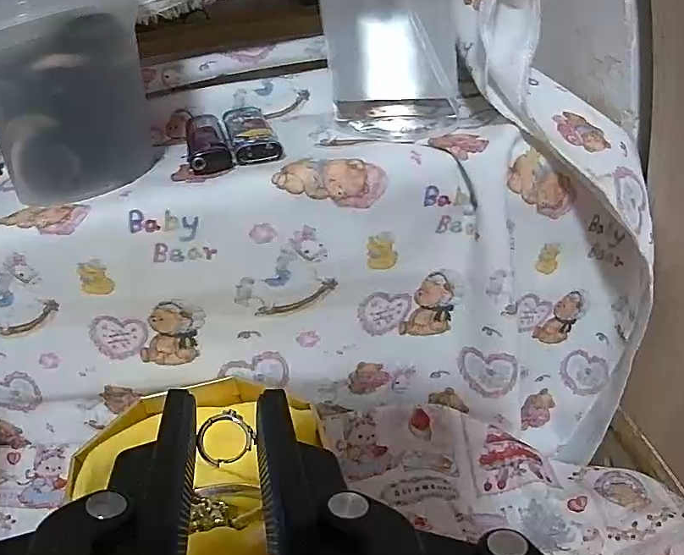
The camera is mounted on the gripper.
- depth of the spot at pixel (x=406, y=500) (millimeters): 232
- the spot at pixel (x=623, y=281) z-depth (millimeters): 279
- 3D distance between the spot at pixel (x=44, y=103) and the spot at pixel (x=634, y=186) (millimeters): 287
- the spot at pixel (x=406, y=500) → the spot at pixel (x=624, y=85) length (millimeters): 245
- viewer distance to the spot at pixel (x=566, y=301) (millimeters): 288
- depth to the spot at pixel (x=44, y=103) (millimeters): 192
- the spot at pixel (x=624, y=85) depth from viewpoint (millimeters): 247
